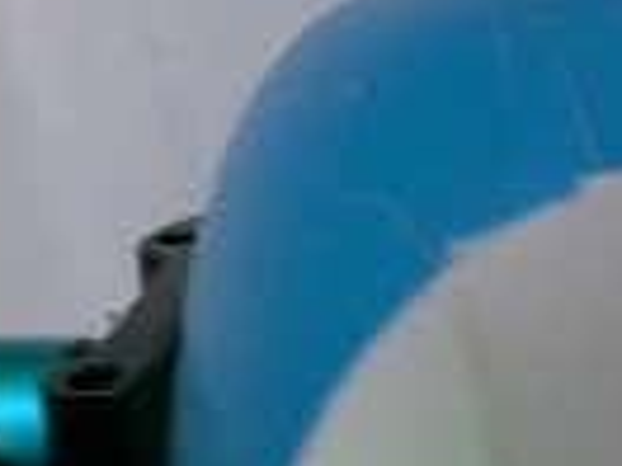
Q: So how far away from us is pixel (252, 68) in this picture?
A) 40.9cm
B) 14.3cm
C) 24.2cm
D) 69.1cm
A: C)
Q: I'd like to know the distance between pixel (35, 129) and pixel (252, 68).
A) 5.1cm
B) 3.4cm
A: A)
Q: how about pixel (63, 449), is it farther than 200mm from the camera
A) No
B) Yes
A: A)
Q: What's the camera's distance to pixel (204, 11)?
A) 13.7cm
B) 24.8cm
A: B)
